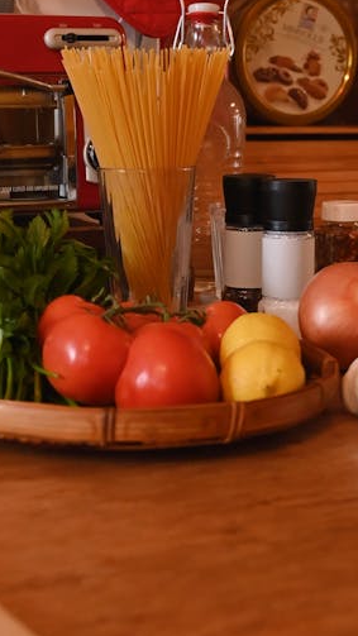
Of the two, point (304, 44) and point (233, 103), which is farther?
point (304, 44)

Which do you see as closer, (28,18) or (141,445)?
(141,445)

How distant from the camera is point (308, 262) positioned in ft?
3.30

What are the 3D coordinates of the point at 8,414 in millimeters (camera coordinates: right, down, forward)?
(-110, 62, 712)

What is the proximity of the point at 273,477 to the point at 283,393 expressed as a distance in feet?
0.22

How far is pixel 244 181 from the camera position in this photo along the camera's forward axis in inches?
41.2

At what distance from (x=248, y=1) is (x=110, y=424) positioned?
1758 millimetres

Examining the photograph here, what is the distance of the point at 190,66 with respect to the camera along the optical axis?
100cm

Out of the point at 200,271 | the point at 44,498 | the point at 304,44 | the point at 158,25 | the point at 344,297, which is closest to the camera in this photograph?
the point at 44,498

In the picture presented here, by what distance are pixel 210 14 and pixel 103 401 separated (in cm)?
63

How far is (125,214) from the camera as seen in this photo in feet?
3.38

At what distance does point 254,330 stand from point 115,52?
0.33m

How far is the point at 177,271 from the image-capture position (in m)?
1.05

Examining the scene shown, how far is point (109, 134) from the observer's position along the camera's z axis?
102 cm

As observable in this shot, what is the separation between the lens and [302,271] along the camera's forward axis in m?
1.00

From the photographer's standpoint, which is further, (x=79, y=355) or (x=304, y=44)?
(x=304, y=44)

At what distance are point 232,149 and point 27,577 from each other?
0.94 meters

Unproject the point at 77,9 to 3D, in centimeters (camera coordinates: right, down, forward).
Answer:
(-17, -53, 187)

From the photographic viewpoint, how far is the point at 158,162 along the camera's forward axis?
1.02 metres

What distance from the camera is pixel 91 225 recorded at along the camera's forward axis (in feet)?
4.93

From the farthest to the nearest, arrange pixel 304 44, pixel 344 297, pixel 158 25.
pixel 304 44 → pixel 158 25 → pixel 344 297

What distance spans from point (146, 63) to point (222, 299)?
260 millimetres

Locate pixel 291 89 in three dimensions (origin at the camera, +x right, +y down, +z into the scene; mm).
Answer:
(232, -471, 2242)
